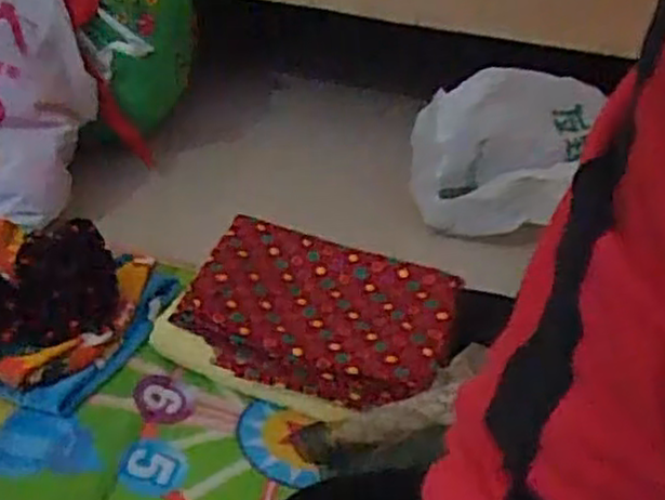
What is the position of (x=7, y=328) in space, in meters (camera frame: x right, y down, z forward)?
(-0.279, 0.068, 0.656)

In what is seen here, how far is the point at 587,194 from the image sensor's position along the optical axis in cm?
26.3

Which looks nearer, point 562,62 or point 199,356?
point 199,356

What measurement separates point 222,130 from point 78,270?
57.2 centimetres

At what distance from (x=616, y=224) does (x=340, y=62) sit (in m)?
0.997

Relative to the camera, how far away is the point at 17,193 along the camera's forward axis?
814 mm

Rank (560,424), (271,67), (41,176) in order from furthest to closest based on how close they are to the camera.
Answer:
(271,67) > (41,176) > (560,424)

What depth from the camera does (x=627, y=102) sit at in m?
0.277

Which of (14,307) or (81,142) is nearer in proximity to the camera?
(14,307)

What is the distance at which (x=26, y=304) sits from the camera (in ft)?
2.168

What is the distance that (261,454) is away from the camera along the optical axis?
668mm

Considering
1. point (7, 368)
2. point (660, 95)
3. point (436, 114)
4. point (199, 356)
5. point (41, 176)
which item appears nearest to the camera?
point (660, 95)

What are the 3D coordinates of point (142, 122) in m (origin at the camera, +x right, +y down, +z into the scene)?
(-0.271, -0.181, 1.105)

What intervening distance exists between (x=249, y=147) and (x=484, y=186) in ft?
1.489

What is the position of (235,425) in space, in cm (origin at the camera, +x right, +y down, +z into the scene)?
(-8.5, 15.1, 68.8)

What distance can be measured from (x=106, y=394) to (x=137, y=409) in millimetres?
30

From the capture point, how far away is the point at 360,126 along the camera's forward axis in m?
1.314

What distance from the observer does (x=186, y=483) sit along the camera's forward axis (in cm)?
62.3

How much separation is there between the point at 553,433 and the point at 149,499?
41.1 cm

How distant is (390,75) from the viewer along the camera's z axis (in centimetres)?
125.0

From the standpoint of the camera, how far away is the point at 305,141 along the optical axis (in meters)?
1.309

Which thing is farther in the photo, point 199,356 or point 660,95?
point 199,356

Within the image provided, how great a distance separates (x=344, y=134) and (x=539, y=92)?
0.388m
